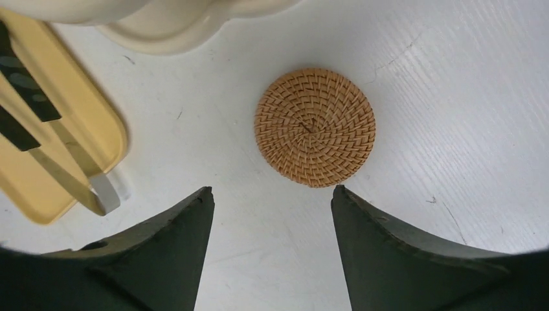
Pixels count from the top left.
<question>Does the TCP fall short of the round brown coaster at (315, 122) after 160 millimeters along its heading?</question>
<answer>nope</answer>
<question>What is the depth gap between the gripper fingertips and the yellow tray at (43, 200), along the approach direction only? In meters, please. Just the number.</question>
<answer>0.103</answer>
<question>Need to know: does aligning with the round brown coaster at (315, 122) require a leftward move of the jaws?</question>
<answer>nope</answer>
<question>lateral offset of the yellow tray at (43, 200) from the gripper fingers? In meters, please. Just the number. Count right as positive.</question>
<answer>-0.298</answer>
